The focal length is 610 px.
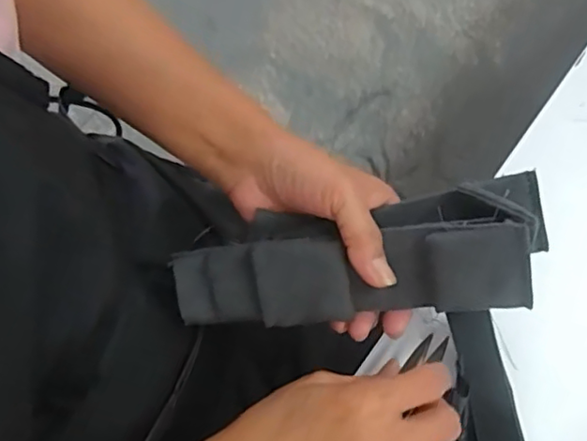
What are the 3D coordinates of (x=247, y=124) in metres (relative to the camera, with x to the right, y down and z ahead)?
(-0.024, -0.052, 0.343)

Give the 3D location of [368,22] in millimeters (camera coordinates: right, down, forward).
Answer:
(177, -458, 1441)

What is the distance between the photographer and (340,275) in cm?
31.6

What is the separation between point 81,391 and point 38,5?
0.21 meters

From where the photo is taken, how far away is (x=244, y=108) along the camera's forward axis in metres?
0.34

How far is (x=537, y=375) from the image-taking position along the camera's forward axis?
0.39 meters

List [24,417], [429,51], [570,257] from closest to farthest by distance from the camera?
1. [24,417]
2. [570,257]
3. [429,51]

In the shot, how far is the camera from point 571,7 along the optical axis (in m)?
1.32

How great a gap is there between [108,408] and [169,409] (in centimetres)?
5.5

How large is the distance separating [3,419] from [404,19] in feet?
4.38

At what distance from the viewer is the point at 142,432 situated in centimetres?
41.3

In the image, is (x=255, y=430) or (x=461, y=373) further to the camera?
(x=461, y=373)

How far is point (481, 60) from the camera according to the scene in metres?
1.33

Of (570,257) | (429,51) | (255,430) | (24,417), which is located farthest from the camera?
(429,51)

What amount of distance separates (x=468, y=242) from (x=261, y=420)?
0.441 ft

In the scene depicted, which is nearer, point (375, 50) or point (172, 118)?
point (172, 118)

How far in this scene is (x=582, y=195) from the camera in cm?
42.8

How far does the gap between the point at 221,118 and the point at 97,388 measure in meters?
0.17

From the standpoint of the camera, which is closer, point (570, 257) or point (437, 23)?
point (570, 257)

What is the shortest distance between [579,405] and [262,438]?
227mm

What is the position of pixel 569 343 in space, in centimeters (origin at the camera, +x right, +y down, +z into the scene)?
(19.2, 8.6, 40.1)

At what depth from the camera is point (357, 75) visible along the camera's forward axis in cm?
141.0

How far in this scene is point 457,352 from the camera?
13.78 inches
